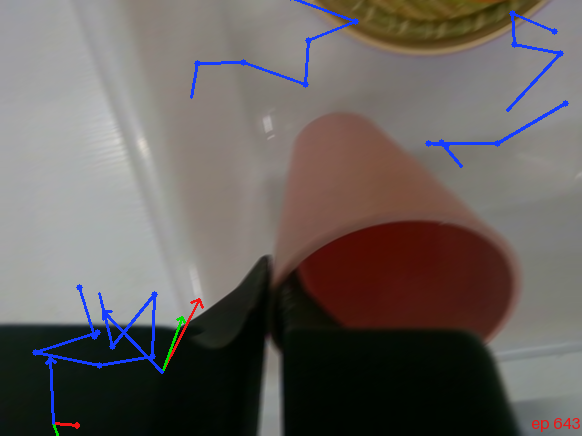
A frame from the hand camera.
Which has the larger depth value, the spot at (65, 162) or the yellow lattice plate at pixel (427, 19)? The spot at (65, 162).
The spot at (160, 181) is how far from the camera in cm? 16.1 centimetres.
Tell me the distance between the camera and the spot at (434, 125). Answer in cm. 25.6 centimetres.
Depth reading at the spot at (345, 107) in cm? 25.2 centimetres.
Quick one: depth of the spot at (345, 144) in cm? 18.1 centimetres.
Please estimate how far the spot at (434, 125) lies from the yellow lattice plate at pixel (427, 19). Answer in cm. 7.7 centimetres.
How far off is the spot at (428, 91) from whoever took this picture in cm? 24.7 centimetres.
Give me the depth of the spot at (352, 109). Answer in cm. 25.3 centimetres.
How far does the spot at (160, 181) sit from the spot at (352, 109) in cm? 15.0 centimetres.
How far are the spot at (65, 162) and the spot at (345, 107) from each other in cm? 21.6 centimetres.
